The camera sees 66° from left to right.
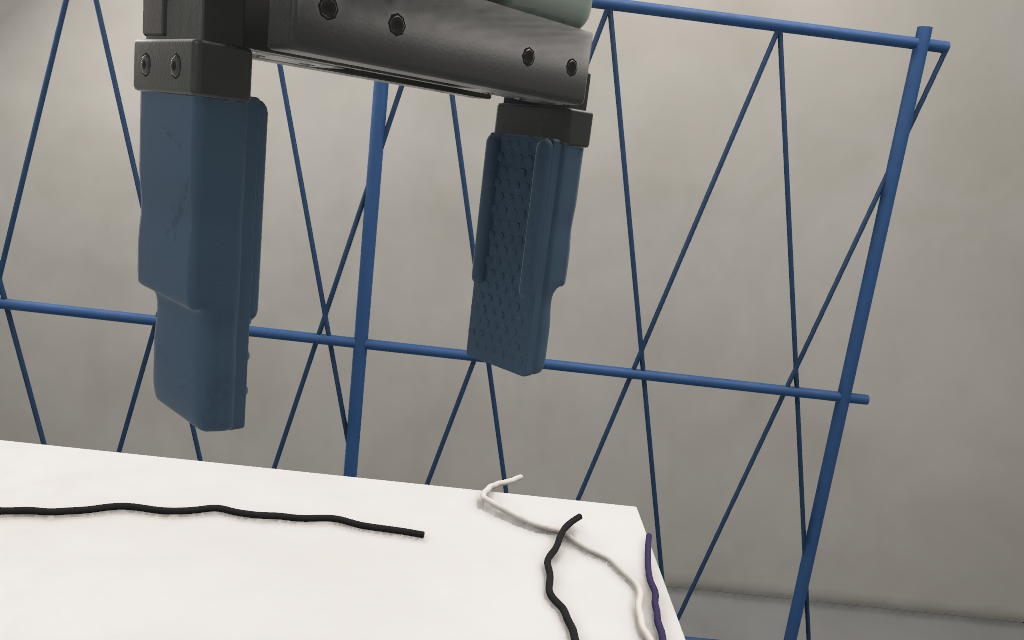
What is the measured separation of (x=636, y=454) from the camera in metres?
2.117

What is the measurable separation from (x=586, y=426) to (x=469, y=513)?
4.061ft

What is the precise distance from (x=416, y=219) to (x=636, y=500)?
37.62 inches

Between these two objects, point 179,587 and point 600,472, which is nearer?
point 179,587

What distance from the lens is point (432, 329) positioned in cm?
203.5

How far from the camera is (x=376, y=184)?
1.518 metres

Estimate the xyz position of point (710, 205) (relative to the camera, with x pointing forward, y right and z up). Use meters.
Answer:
(1.974, 0.496, 0.286)

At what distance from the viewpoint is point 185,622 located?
2.104 ft

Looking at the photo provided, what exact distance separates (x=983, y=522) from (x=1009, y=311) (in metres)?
0.594

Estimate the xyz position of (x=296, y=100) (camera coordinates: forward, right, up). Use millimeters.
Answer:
(1906, -520, 530)

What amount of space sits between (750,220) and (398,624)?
1569 millimetres

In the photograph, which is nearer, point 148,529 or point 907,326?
point 148,529

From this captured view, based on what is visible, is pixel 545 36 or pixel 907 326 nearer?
pixel 545 36

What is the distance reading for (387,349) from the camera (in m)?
1.592

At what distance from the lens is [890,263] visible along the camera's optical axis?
2.012 meters

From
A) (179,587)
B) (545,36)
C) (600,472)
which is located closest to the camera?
(545,36)

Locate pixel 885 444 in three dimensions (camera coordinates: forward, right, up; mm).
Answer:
(2120, 1003, -334)

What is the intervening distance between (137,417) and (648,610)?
5.710ft

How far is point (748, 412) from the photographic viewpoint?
2.095m

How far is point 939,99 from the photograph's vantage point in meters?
1.925

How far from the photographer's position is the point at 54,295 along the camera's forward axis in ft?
6.572

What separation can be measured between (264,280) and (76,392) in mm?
588

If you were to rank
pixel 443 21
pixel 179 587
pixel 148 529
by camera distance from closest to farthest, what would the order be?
pixel 443 21 < pixel 179 587 < pixel 148 529
